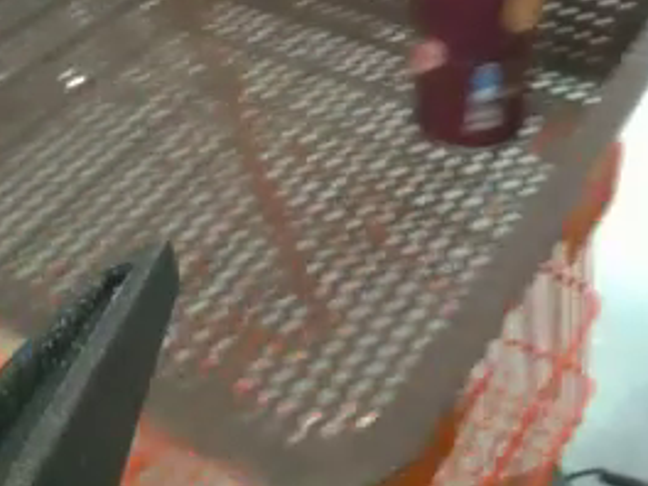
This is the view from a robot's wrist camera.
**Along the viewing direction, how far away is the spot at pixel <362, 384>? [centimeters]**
Looks like 33.3cm.

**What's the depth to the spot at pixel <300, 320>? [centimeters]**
Depth: 35.8cm.

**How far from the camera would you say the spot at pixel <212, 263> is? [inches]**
About 15.4in from the camera.

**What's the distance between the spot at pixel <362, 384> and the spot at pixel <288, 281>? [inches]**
It's about 2.6in.

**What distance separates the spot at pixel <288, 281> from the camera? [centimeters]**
The depth is 37.5cm.

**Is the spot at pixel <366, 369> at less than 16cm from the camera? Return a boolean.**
false

